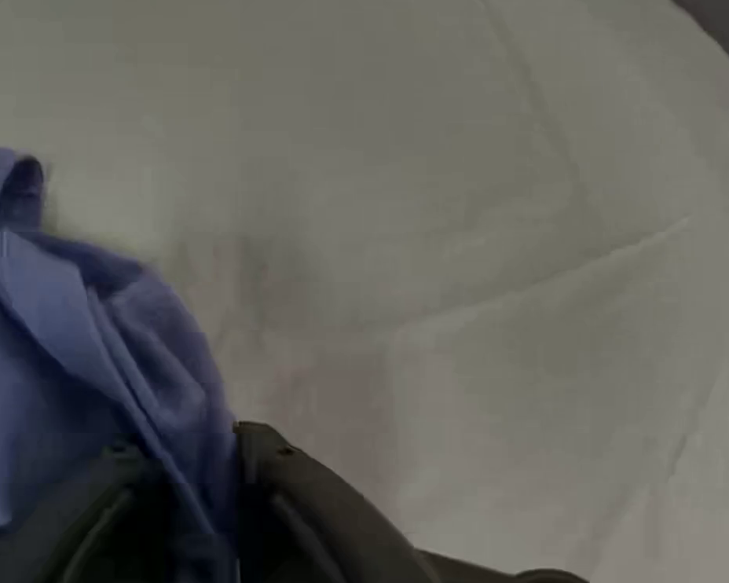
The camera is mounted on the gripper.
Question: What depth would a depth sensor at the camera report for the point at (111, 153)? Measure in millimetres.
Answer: 159 millimetres

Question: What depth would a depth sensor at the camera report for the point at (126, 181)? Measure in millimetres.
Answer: 156 millimetres

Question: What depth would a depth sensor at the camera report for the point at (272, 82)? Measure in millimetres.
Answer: 207 millimetres

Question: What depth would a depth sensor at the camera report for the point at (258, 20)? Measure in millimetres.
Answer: 231 millimetres

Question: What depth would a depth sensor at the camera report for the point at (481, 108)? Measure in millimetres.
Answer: 248 millimetres

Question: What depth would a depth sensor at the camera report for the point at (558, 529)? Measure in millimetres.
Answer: 160 millimetres

